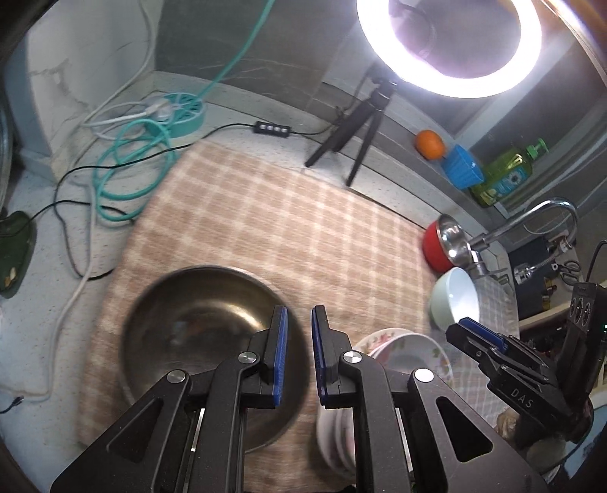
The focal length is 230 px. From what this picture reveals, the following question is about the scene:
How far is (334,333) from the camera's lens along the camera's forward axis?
3.80 inches

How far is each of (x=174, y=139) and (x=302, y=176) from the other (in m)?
0.23

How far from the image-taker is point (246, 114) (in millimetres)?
405

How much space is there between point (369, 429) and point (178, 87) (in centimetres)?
56.4

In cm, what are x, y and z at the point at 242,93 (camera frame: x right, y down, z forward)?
(-11.1, -30.6, 36.7)

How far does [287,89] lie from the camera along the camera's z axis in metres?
0.36

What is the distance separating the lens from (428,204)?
0.52m

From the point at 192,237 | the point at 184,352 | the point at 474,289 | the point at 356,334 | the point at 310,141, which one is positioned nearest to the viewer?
the point at 184,352

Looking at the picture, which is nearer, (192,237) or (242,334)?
(242,334)

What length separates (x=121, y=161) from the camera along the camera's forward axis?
0.24m

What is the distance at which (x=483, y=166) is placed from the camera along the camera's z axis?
1.531ft

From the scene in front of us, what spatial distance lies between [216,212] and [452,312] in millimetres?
330

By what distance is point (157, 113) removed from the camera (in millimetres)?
268

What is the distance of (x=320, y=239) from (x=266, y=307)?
142 mm

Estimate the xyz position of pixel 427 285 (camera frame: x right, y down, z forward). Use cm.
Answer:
(21.4, 5.6, 34.6)

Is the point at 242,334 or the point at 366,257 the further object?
the point at 366,257

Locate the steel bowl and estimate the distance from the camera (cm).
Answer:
[198, 334], 17.7 cm

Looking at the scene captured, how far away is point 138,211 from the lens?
237 millimetres
